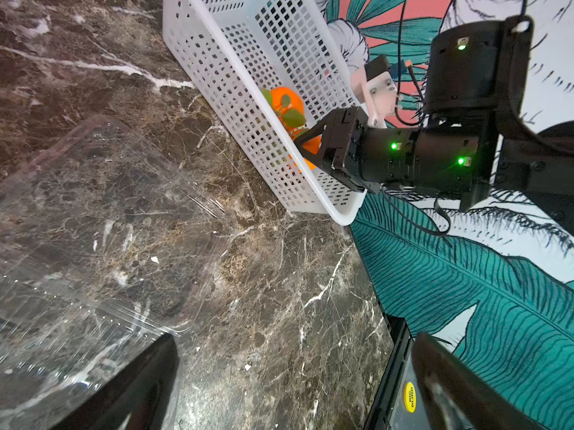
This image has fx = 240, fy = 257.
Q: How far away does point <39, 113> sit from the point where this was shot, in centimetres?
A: I'd estimate 20.8 centimetres.
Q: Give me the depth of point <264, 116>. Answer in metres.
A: About 0.259 metres from the camera.
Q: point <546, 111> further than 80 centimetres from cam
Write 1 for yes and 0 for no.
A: 0
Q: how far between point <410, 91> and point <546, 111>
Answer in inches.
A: The distance is about 7.6 inches.
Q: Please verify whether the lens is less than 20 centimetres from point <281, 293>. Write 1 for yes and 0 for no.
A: 0
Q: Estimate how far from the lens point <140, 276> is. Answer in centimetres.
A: I'd say 23.4 centimetres.
